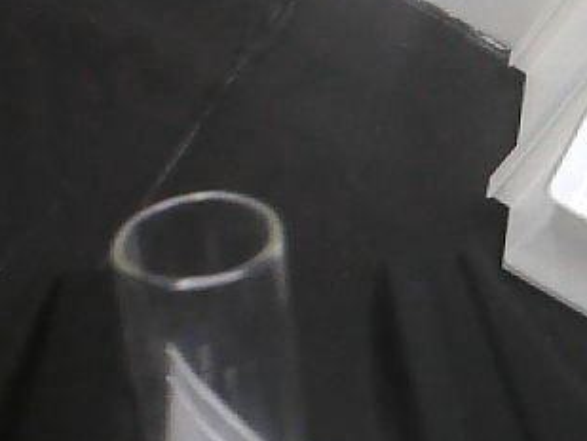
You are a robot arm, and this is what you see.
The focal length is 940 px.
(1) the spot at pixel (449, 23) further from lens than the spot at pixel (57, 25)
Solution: yes
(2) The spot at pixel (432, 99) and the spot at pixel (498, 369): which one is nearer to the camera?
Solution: spot at pixel (498, 369)
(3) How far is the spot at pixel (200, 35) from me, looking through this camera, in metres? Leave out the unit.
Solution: 0.434
